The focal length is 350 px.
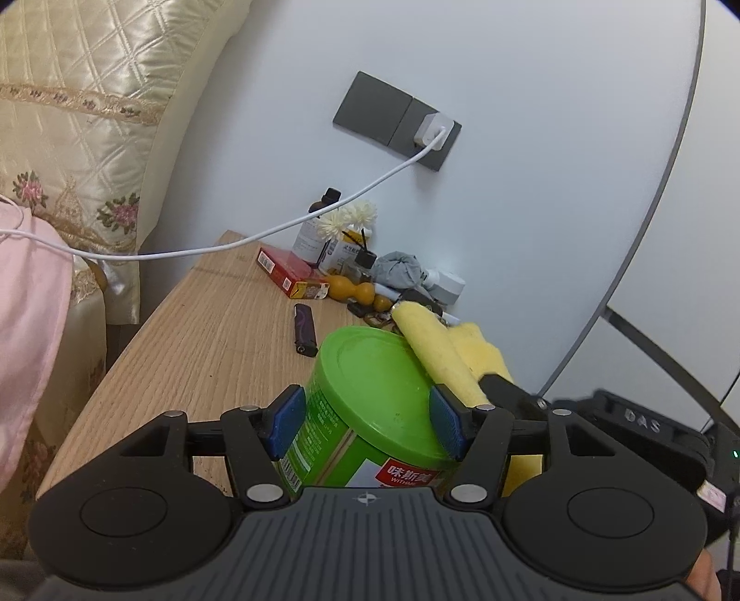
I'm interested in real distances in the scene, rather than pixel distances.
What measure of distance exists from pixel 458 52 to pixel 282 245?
0.402m

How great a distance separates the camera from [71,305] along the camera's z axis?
249 mm

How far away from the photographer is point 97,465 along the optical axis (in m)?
0.056

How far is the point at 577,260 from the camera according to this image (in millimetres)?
579

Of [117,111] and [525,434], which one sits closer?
[525,434]

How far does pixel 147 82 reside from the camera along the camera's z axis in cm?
26.1

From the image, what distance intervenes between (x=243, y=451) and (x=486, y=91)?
21.80 inches

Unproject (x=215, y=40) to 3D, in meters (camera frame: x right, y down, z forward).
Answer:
(-0.188, -0.335, 0.298)

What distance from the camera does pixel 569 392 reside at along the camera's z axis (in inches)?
25.43

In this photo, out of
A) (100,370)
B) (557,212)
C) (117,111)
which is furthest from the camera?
(557,212)

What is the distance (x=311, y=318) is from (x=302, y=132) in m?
0.275

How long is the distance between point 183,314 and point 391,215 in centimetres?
34.5

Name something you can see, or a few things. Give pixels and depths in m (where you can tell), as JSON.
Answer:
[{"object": "red box", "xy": [289, 275], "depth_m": 0.380}, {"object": "orange gourd", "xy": [356, 289], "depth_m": 0.426}, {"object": "quilted headboard", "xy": [83, 116]}, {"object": "dark lighter", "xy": [304, 331], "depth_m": 0.314}, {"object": "green container", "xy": [333, 444]}, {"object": "wooden tabletop", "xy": [208, 333], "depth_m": 0.257}]

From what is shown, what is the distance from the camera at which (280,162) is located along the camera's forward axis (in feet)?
1.471

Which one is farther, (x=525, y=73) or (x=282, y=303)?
(x=525, y=73)

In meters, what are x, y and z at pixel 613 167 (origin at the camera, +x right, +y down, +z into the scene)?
(0.475, -0.276, 0.499)

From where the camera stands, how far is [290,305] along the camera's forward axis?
0.364 meters

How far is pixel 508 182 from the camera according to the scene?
501mm
